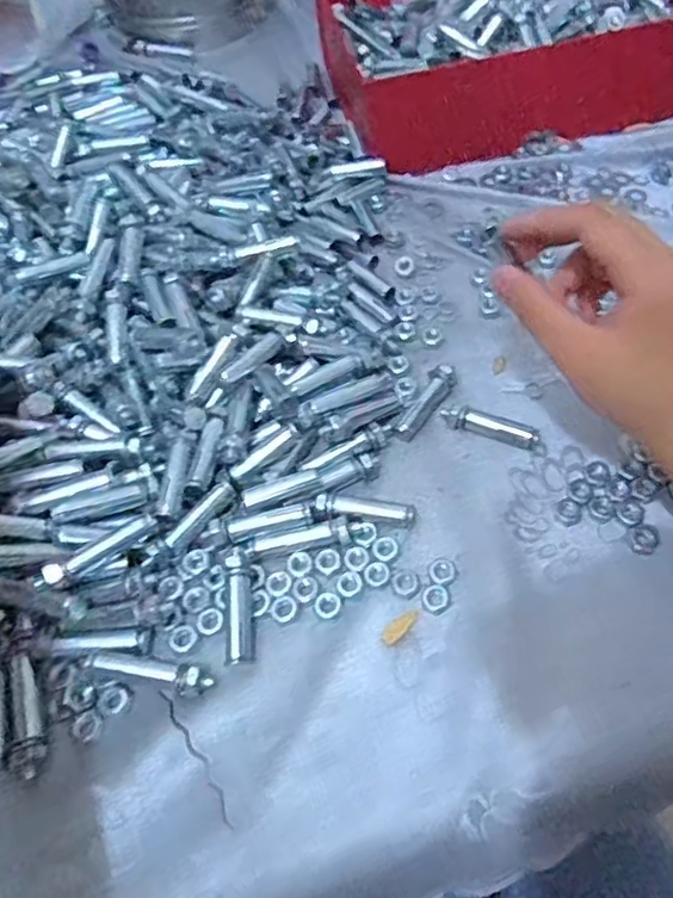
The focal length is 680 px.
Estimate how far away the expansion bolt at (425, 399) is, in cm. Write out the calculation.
Edge pixels: (451, 367), (401, 440)
True size ≈ 5.0 cm
Apparent size = √((451 - 401)² + (440 - 367)²) = 88 px
Depth = focal length × true size / apparent size = 680 × 5.0 / 88 = 38.6 cm
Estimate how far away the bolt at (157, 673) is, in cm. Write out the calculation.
Edge pixels: (85, 661), (214, 684)
True size ≈ 5.9 cm
Apparent size = √((214 - 85)² + (684 - 661)²) = 131 px
Depth = focal length × true size / apparent size = 680 × 5.9 / 131 = 30.6 cm
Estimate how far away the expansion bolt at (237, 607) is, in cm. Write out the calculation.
Edge pixels: (237, 549), (239, 665)
True size ≈ 5.5 cm
Apparent size = √((239 - 237)² + (665 - 549)²) = 116 px
Depth = focal length × true size / apparent size = 680 × 5.5 / 116 = 32.2 cm
